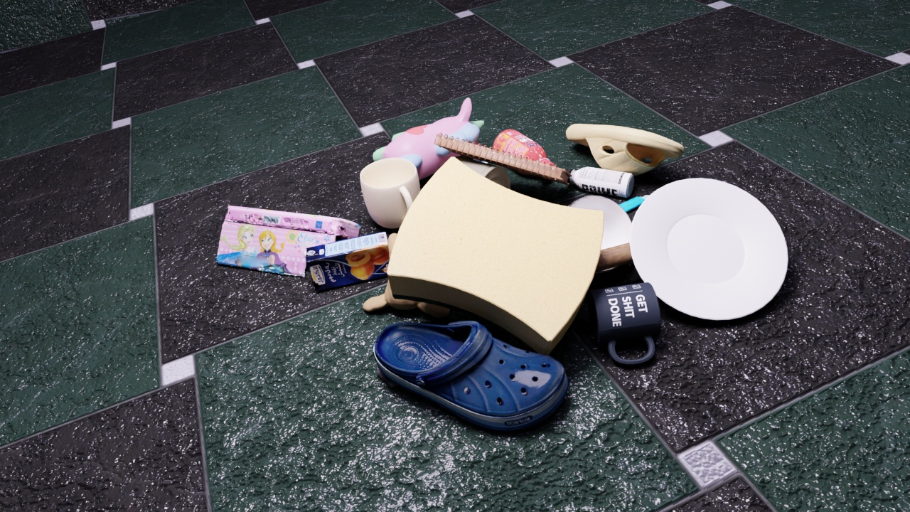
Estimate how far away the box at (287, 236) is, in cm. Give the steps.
Edge pixels: (224, 221), (357, 236)
Real span across the line of sight: about 22.9 cm
Apparent span = sqrt((357 - 224)^2 + (236 - 221)^2) = 134 px
Focal length: about 650 px
Distance = focal length * real span / apparent span = 650 * 22.9 / 134 = 111.1 cm
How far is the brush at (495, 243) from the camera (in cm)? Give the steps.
Edge pixels: (405, 217), (589, 288)
Real span across the line of sight: about 25.8 cm
Apparent span = sqrt((589 - 405)^2 + (288 - 217)^2) = 197 px
Distance = focal length * real span / apparent span = 650 * 25.8 / 197 = 85.1 cm
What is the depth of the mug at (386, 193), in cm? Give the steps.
Edge pixels: (390, 157), (390, 229)
Real span across the line of sight: about 12.1 cm
Apparent span = 229 - 157 = 72 px
Distance = focal length * real span / apparent span = 650 * 12.1 / 72 = 109.2 cm
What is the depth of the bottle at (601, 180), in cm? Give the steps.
Edge pixels: (569, 176), (634, 186)
Real span across the line of sight: about 11.2 cm
Apparent span = sqrt((634 - 569)^2 + (186 - 176)^2) = 66 px
Distance = focal length * real span / apparent span = 650 * 11.2 / 66 = 110.3 cm
